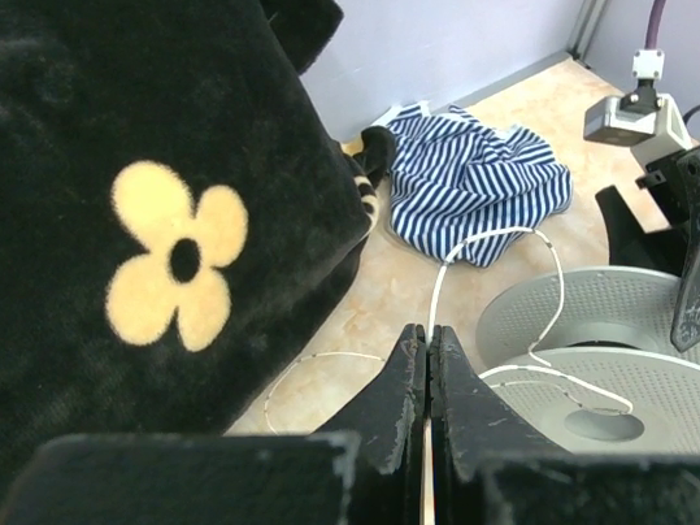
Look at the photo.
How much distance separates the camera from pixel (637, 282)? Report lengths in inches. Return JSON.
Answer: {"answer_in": 13}
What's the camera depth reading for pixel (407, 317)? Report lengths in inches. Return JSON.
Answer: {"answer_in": 21}
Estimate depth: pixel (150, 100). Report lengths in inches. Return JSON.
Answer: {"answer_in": 13}
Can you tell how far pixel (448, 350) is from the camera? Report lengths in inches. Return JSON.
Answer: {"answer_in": 5}
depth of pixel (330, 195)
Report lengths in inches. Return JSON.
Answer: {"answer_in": 17}
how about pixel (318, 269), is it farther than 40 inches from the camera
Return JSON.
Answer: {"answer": false}
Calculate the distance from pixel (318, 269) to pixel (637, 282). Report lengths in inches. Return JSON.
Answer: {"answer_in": 9}
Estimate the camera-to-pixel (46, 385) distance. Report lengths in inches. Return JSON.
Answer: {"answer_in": 11}
